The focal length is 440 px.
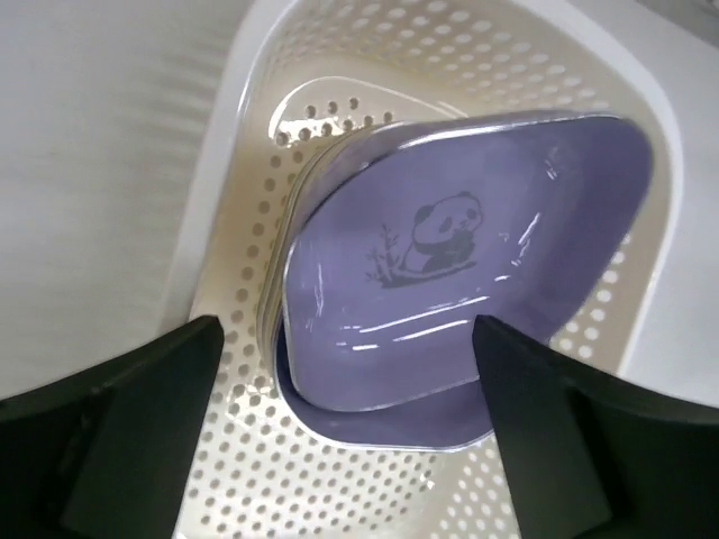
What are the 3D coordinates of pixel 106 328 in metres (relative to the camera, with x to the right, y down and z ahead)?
(-0.125, 0.026, 0.213)

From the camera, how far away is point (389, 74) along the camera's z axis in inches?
8.95

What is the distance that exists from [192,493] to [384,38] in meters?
0.189

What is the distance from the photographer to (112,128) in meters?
0.196

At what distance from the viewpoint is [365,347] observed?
205 millimetres

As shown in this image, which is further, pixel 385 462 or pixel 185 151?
pixel 385 462

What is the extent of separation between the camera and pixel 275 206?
0.751 feet

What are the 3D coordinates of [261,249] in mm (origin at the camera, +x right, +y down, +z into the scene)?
(-53, -14, 231)

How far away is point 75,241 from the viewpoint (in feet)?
0.655

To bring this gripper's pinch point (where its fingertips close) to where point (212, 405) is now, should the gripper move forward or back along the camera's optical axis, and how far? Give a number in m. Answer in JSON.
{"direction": "back", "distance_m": 0.032}

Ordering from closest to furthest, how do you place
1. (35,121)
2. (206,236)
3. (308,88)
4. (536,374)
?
(536,374)
(206,236)
(35,121)
(308,88)

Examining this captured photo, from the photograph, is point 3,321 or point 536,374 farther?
point 3,321

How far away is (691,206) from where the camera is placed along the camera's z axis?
1.208 feet

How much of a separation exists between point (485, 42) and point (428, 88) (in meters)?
0.048

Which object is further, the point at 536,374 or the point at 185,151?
the point at 185,151

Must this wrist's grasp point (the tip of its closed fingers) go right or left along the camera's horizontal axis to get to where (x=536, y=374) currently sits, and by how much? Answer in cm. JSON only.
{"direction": "right", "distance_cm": 4.2}

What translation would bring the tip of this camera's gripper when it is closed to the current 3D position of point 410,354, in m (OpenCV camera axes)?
(0.029, 0.022, 0.064)

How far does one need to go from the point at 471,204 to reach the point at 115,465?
0.161 meters

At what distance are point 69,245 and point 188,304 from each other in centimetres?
9.7

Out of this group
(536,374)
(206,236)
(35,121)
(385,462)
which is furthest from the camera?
(385,462)

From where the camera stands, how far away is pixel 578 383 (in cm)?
8.5

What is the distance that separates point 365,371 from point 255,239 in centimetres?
8.9

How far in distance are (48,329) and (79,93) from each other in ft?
0.354

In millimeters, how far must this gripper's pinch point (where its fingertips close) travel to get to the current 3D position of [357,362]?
57

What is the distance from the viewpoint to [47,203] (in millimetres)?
192

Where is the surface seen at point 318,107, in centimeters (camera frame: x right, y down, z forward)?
(-2.3, -8.7, 22.5)

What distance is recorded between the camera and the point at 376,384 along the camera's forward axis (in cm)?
20.3
